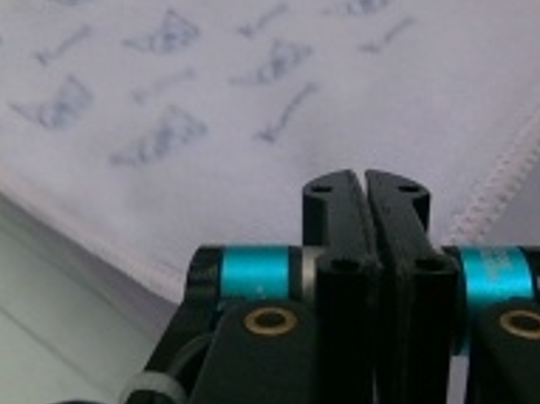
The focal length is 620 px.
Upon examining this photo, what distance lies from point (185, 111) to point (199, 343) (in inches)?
5.94

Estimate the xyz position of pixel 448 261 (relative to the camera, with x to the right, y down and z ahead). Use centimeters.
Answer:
(2.4, 0.8, 8.1)

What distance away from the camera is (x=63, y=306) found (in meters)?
0.190

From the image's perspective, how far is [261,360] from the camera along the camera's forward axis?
0.218 ft

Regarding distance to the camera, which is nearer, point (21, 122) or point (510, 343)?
point (510, 343)

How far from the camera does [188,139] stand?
0.688 ft

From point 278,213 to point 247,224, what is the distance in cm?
1.0

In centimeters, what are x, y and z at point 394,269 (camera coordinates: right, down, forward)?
(1.7, 0.9, 8.4)

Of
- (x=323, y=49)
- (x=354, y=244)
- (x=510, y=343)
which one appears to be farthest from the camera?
(x=323, y=49)

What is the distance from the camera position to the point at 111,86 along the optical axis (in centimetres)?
22.9

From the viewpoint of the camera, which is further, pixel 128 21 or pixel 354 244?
pixel 128 21

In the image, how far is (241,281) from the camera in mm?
87

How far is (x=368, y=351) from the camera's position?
0.275 ft

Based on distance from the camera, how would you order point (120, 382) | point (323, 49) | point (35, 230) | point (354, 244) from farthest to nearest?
point (323, 49) > point (35, 230) > point (120, 382) > point (354, 244)

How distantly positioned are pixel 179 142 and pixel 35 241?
0.187ft

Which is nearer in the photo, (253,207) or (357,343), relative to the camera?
(357,343)

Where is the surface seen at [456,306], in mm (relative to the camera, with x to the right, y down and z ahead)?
(25, 14, 79)

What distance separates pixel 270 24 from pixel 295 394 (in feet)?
0.670

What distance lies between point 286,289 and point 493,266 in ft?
0.094

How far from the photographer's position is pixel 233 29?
245 millimetres

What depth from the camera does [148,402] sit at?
0.217 ft

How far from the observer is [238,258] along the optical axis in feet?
0.293

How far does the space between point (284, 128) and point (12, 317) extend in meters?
0.104
